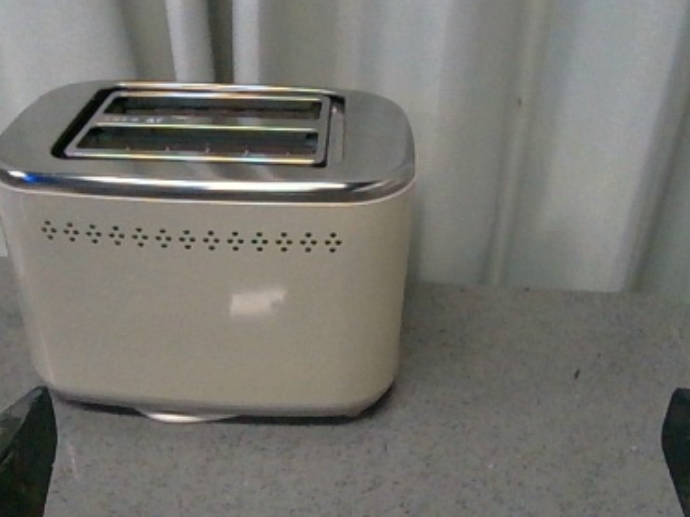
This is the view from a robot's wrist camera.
1. what depth is the spot at pixel 544,15 at
Measure in m. No need to be exact.
roughly 0.57 m
2. Distance of the spot at pixel 551,244 from the lens, in m? No need to be exact.
roughly 0.66 m
3. What distance is there between the spot at pixel 36,209 and the spot at pixel 618,75, in m? No need to be exact.
roughly 0.42 m
4. Where along the depth axis is the spot at pixel 300,90, counting from the camera, in m? No need to be exact.
roughly 0.50 m
5. What's the range from the camera to the spot at pixel 36,209, in m? No need to be exact.
roughly 0.39 m
6. What's the distance from my viewpoint to the spot at pixel 300,144, in m? No need to be exact.
roughly 0.43 m
